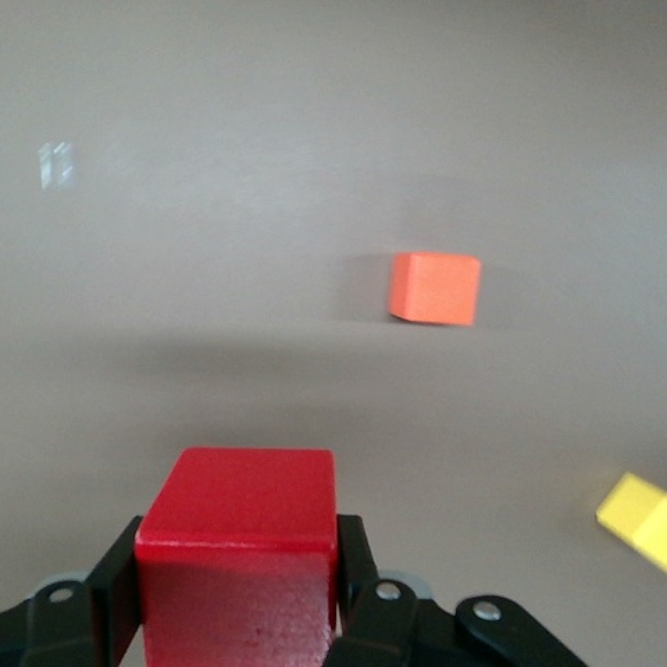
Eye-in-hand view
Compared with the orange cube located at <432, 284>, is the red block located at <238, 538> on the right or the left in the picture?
left
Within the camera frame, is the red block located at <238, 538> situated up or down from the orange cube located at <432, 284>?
down
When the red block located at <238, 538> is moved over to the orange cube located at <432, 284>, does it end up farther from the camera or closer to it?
farther
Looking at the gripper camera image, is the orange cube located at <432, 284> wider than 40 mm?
yep
